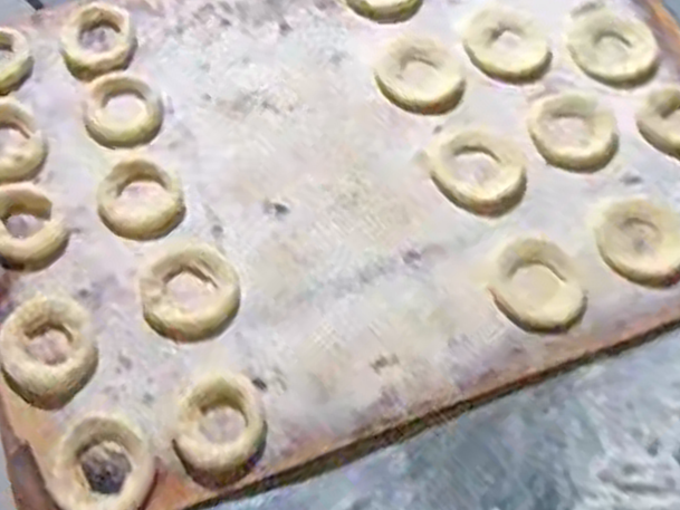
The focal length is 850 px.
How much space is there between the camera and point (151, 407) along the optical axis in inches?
22.67

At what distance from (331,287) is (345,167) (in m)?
0.102

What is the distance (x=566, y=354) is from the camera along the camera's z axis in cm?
61.0

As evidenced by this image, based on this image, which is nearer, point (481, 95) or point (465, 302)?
point (465, 302)

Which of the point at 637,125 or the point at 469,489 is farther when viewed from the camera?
the point at 637,125

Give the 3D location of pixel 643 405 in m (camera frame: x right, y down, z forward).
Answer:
(0.211, 0.104, 0.604)

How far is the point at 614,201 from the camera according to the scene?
65.8cm

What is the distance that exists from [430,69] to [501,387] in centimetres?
27.1

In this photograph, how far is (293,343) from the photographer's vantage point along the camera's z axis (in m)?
0.602

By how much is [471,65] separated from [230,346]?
1.024 ft

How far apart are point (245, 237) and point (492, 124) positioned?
0.726ft

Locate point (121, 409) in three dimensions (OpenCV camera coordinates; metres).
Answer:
(-0.146, 0.102, 0.575)

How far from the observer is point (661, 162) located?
0.673 meters

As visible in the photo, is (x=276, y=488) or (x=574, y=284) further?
(x=574, y=284)

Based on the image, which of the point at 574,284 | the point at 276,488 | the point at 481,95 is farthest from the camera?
the point at 481,95

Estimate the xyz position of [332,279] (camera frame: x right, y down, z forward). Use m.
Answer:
(-0.006, 0.017, 0.623)

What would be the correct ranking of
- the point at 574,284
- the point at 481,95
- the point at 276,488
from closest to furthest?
1. the point at 276,488
2. the point at 574,284
3. the point at 481,95

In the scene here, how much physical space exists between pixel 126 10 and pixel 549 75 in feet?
1.187

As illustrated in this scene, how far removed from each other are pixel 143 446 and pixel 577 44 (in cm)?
47.7

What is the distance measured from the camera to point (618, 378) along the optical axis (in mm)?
610

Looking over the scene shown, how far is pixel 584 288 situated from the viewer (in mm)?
626

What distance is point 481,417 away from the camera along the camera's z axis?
23.31 inches

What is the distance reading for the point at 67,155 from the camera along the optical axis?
2.129ft
